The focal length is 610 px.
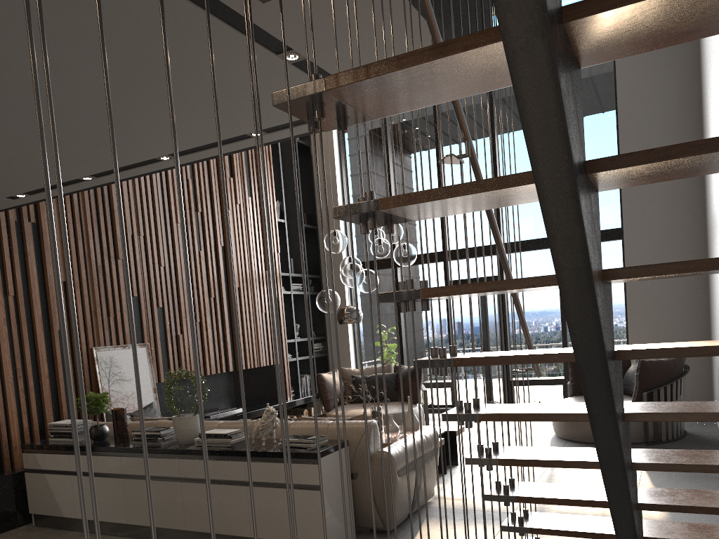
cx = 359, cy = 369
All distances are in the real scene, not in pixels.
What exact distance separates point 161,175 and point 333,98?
623cm

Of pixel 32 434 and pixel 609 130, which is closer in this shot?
pixel 32 434

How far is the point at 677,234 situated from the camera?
795 cm

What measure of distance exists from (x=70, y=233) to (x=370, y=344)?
5.48 m

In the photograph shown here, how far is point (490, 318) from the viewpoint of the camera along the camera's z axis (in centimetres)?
985

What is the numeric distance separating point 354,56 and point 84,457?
11.8ft

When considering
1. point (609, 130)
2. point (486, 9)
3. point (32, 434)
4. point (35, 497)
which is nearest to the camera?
point (486, 9)

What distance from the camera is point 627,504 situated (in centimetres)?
214

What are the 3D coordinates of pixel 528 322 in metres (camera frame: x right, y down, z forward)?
(2.52, -0.70, 9.18)

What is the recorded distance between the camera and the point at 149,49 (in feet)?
8.23

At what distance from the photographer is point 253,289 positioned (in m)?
8.41

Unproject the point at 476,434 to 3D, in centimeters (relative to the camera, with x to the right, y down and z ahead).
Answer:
(145, 81, 764)

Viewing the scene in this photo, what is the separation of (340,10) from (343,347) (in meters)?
8.09

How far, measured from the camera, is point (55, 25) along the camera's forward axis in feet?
7.43

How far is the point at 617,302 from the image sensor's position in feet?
28.2

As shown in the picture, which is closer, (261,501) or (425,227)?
(425,227)

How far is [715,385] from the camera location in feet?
23.7

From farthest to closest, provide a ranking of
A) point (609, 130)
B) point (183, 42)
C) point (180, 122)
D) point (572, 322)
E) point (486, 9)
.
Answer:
1. point (609, 130)
2. point (180, 122)
3. point (486, 9)
4. point (183, 42)
5. point (572, 322)

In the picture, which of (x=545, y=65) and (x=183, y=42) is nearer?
(x=545, y=65)

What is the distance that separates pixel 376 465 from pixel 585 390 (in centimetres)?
252

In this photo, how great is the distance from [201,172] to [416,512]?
5.10 m

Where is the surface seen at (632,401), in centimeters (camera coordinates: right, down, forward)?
(286, 33, 645)

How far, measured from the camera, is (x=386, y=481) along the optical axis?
13.4 feet
